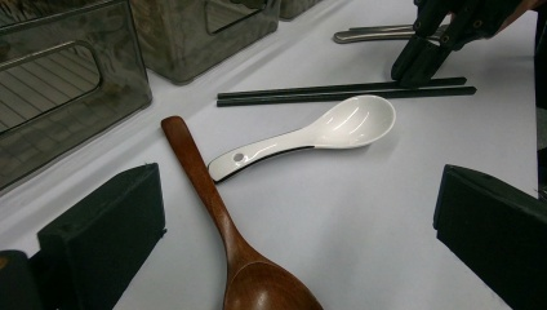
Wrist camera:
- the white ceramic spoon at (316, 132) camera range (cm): 19.2
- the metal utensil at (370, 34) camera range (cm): 31.7
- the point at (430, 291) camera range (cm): 13.9
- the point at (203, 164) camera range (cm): 17.0
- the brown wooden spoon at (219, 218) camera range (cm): 14.3
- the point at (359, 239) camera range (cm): 15.4
